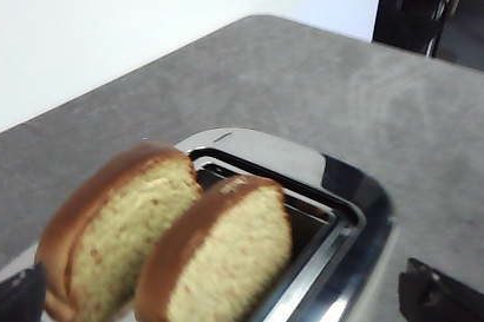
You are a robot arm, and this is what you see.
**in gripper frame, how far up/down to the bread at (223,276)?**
0.062 metres down

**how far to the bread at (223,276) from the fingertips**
0.120 metres

